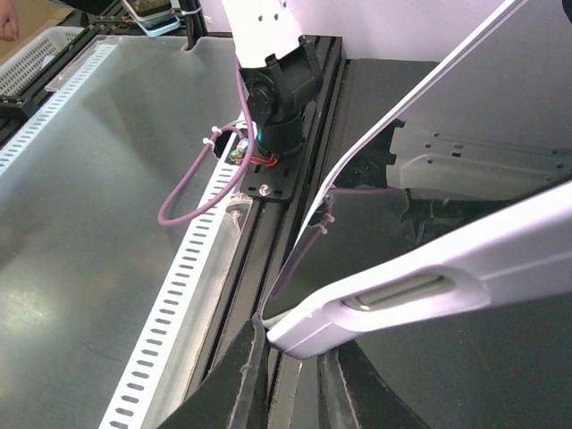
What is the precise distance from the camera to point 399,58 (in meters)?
0.654

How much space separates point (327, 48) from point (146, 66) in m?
0.353

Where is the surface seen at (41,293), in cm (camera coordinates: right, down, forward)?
(-28.5, 9.2, 40.9)

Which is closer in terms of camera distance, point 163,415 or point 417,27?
point 163,415

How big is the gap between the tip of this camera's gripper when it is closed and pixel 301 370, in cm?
26.7

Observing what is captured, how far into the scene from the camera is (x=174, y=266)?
0.412 m

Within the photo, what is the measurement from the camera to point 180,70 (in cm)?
65.8

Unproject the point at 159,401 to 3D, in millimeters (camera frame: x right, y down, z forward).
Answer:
(-117, 177, 329)

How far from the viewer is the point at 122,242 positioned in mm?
441

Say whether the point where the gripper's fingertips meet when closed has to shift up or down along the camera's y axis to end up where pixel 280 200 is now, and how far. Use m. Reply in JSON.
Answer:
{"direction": "up", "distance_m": 0.052}

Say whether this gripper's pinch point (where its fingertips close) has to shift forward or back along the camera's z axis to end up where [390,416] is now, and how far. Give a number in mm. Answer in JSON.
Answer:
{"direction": "back", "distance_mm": 44}

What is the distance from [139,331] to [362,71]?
20.83 inches

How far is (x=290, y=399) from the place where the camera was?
32.2 cm

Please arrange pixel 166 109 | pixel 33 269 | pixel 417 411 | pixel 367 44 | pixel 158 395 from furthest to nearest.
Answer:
pixel 367 44 → pixel 166 109 → pixel 33 269 → pixel 158 395 → pixel 417 411

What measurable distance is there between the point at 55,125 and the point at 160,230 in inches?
12.99

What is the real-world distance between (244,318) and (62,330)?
0.203 m

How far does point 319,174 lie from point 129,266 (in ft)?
0.886

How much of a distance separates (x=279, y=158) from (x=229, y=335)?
240 mm

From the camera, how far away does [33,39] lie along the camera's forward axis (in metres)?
1.011

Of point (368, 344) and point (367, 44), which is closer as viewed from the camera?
point (368, 344)

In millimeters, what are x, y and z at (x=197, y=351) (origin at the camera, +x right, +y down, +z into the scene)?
(-85, 138, 353)

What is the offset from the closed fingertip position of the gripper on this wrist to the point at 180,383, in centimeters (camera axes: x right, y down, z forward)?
(-10.1, 13.0, 24.1)

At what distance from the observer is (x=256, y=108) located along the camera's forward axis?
409mm

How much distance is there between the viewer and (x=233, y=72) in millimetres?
637

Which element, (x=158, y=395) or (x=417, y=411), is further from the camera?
(x=158, y=395)

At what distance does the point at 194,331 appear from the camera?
366 millimetres

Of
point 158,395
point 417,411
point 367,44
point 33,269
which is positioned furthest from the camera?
point 367,44
